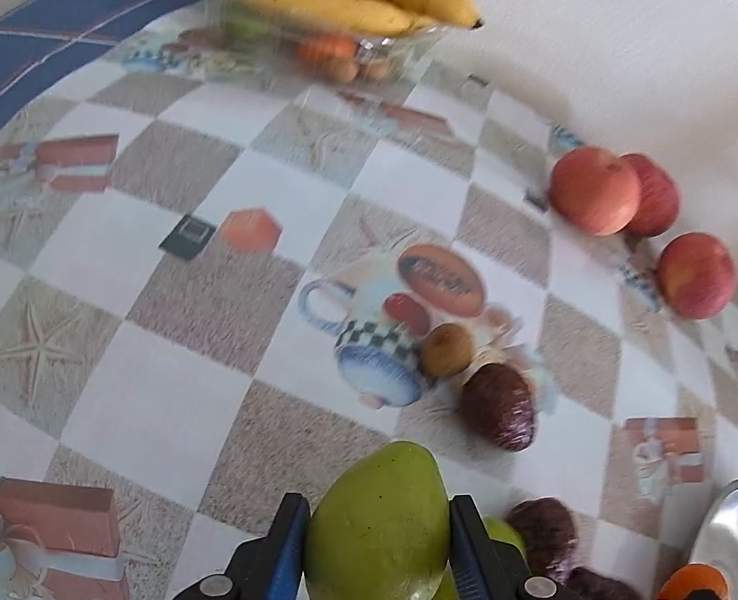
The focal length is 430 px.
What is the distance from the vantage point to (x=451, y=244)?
0.241 metres

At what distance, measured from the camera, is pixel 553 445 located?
7.92 inches

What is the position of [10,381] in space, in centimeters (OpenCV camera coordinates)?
(-15.4, 2.5, 13.5)

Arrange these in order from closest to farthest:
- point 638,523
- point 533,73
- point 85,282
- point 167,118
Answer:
1. point 85,282
2. point 638,523
3. point 167,118
4. point 533,73

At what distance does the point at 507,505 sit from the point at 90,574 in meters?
0.184

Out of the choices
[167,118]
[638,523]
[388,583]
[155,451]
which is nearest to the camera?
[388,583]

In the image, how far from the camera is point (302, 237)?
0.213 meters

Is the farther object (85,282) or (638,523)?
(638,523)

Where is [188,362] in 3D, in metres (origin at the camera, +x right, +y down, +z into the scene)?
(-0.075, 0.023, 0.167)

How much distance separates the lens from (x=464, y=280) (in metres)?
0.232

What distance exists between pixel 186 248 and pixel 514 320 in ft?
0.572

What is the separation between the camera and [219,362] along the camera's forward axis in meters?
0.171

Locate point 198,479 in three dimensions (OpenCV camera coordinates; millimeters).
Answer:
(-66, 66, 144)

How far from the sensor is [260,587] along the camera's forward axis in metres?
0.065

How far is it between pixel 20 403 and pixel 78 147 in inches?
6.00

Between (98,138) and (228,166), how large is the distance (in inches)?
3.47

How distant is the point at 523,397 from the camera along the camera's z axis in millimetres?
179

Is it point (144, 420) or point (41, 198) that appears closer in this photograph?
point (144, 420)

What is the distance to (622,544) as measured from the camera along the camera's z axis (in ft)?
0.606

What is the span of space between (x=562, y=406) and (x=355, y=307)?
124 millimetres

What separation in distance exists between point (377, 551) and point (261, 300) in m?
0.131

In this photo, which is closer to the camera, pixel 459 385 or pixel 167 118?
pixel 459 385

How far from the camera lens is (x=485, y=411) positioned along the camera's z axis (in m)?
0.175
